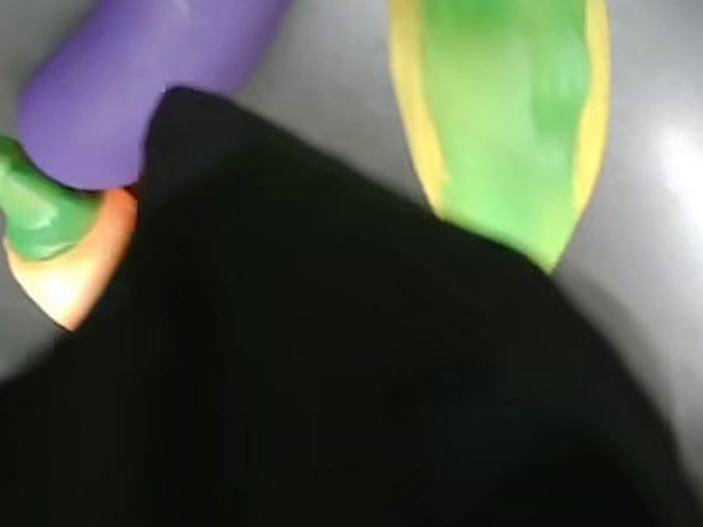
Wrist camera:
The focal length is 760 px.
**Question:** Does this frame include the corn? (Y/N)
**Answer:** Y

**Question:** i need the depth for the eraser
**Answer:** no eraser in view

